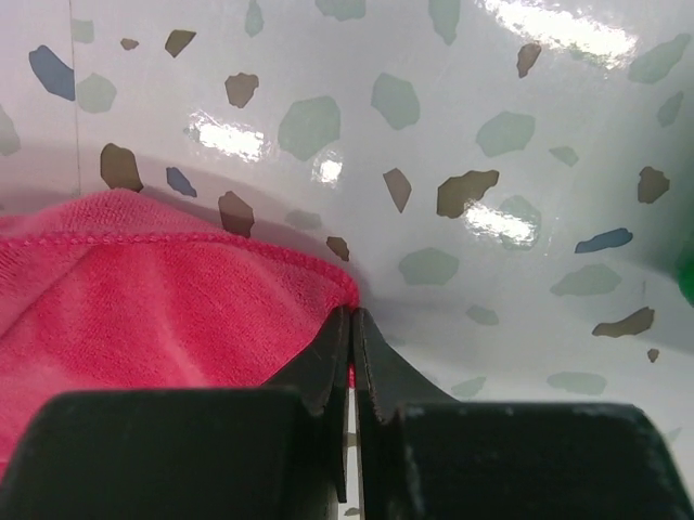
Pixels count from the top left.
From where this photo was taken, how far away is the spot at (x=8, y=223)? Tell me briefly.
Measured from the camera, the spot at (x=8, y=223) is 5.6 in away.

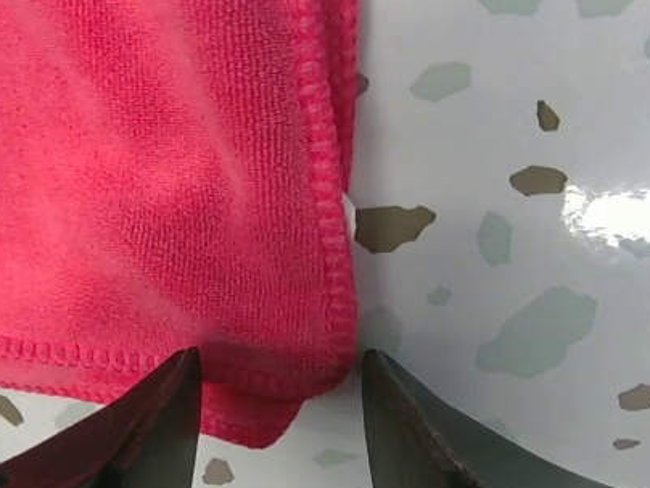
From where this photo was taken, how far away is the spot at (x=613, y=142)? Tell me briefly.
Measured from the camera, the spot at (x=613, y=142) is 4.9 in away.

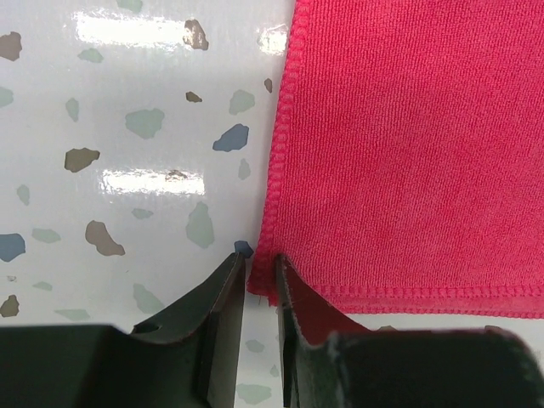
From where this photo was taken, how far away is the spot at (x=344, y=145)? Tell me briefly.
Measured from the camera, the spot at (x=344, y=145) is 5.3 in away.

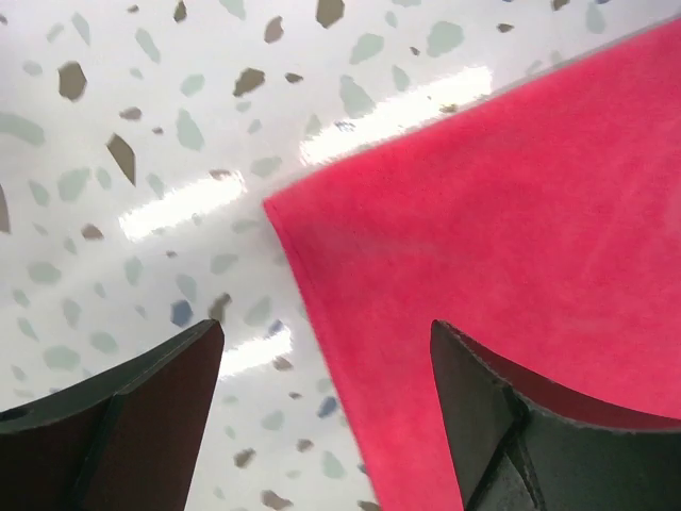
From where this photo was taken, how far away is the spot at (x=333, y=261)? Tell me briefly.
Measured from the camera, the spot at (x=333, y=261) is 9.3 in away.

